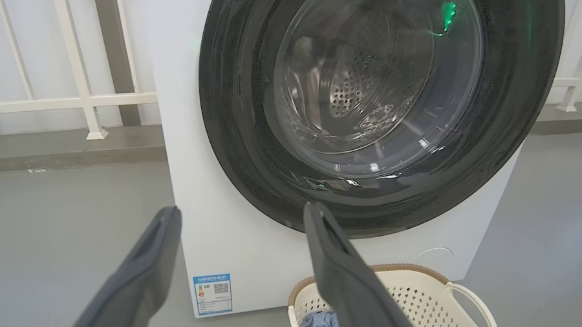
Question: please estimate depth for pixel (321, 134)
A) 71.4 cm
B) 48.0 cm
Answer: B

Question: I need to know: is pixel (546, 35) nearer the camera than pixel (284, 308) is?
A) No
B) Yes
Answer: B

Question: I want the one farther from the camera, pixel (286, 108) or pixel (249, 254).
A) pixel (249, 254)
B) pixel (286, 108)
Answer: A

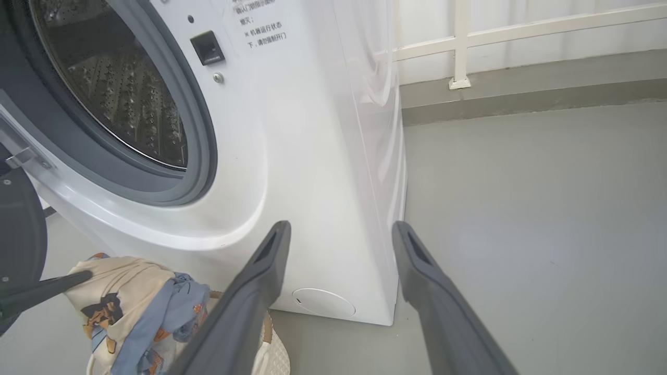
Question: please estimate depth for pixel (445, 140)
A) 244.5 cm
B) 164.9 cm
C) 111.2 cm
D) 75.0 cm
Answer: D

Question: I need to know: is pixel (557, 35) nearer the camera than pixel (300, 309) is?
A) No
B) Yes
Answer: A

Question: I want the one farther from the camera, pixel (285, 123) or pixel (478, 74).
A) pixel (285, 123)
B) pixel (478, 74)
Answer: B

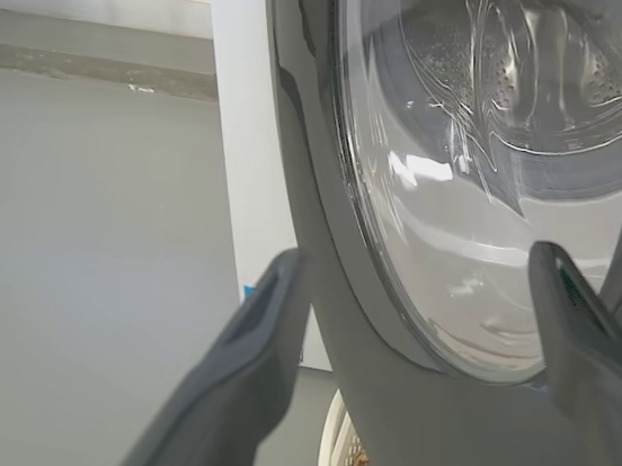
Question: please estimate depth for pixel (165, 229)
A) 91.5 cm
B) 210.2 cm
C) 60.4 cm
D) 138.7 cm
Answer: A

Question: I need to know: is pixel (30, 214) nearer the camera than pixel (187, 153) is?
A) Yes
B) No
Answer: A

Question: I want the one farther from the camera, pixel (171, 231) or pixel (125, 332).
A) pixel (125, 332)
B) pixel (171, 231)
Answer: B

